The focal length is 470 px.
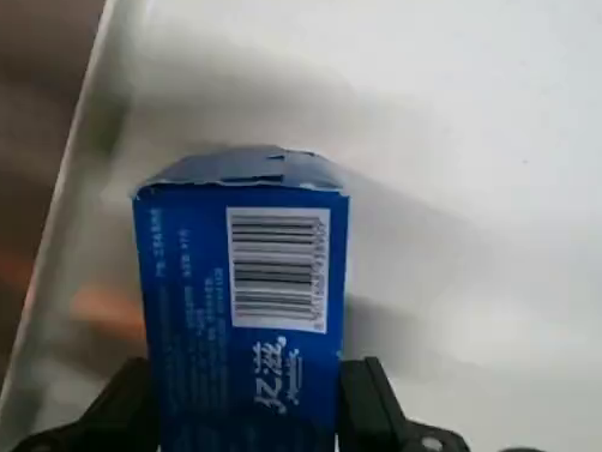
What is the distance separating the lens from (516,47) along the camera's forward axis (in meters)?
0.159

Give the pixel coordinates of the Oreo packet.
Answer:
(244, 332)

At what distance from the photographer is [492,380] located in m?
0.192

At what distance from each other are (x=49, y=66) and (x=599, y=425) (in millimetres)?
260

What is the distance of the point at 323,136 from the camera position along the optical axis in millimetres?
167

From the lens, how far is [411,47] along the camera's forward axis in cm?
15.9

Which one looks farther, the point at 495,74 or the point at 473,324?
the point at 473,324

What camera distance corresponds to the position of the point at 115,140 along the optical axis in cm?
16.9

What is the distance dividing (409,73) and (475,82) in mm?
23

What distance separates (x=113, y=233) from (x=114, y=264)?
0.51 inches

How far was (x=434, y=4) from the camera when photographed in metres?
0.155

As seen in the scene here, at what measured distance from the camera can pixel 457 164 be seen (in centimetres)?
16.9

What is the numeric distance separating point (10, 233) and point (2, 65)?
0.210ft

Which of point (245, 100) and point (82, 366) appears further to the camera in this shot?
point (82, 366)

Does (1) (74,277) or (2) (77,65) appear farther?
(1) (74,277)

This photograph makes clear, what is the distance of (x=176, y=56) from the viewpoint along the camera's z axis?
0.161 metres

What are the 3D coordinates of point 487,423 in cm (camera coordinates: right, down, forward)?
(7.9, 8.4, 19.8)

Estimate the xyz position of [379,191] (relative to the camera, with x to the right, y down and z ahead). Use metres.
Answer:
(0.029, -0.013, 0.172)
